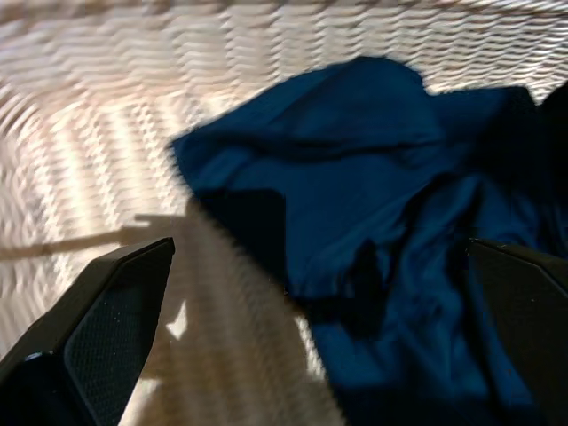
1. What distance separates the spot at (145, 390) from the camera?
Somewhere near 16.1 cm.
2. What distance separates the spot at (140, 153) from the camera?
Somewhere near 17.9 cm.
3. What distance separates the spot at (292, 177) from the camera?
Somewhere near 17.9 cm.
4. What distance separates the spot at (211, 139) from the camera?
Somewhere near 17.2 cm.
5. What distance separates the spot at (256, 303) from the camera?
Somewhere near 18.4 cm.
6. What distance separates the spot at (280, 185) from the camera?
Somewhere near 17.9 cm.
